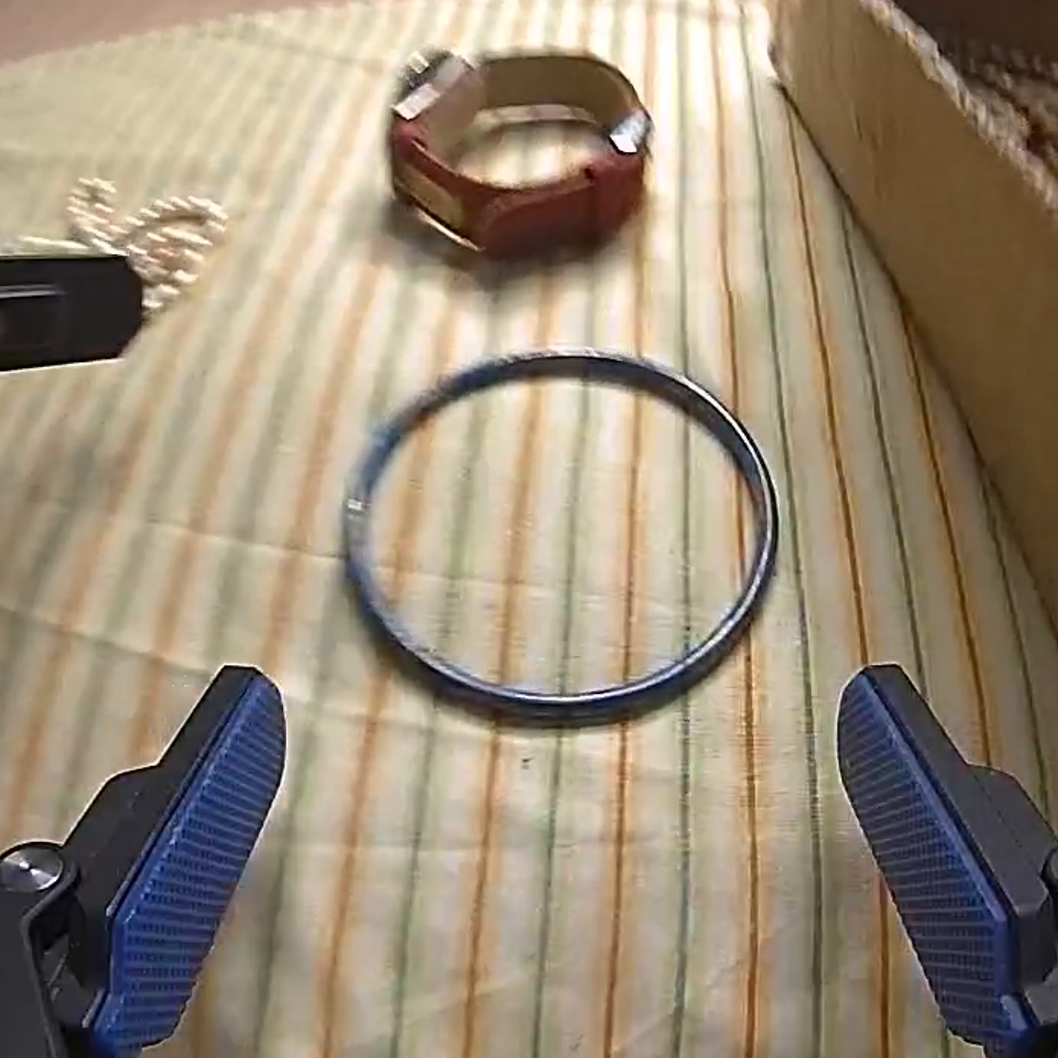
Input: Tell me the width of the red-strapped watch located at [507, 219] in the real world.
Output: Around 5.3 centimetres.
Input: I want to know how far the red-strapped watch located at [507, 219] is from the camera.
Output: Around 18.1 centimetres.
